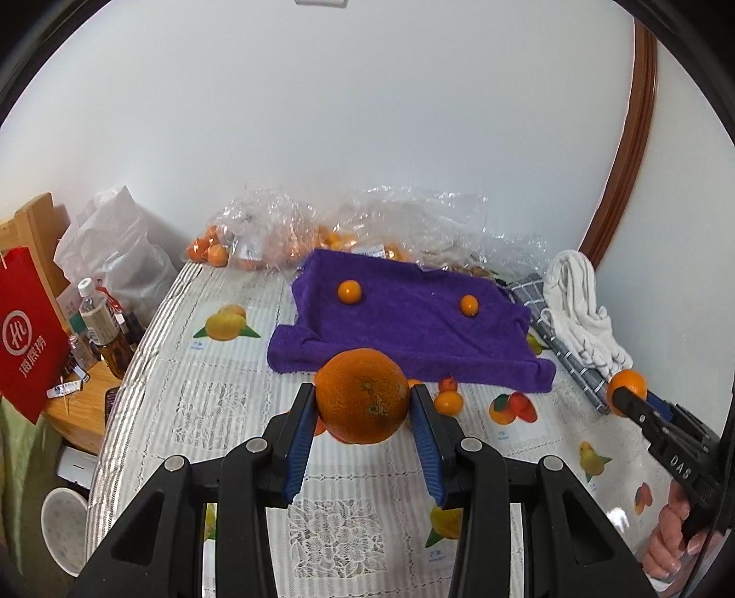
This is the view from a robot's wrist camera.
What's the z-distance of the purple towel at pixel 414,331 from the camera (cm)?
39.5 cm.
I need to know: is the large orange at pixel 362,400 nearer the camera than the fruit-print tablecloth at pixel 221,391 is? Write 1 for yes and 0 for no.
1
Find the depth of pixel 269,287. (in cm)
40.6 cm.
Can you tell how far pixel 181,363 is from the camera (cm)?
27.8 cm.
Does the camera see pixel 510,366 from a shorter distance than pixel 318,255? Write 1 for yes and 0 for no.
1
